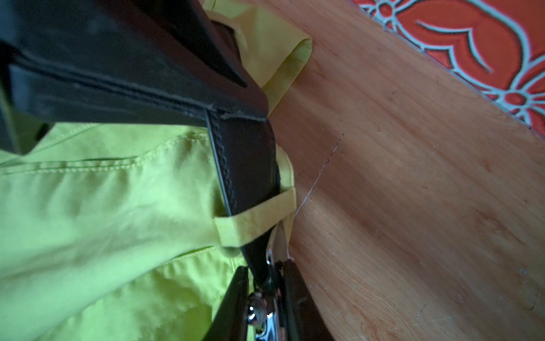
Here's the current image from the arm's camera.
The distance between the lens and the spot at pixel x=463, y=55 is 290 mm.
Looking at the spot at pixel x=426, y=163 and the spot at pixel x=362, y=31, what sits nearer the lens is the spot at pixel x=426, y=163.
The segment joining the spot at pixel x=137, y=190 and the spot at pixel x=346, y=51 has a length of 332 mm.
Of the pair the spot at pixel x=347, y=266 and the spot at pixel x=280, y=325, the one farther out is the spot at pixel x=347, y=266.
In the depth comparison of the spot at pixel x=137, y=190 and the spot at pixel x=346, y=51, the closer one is the spot at pixel x=137, y=190.
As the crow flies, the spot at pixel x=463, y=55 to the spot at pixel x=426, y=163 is 181 mm.
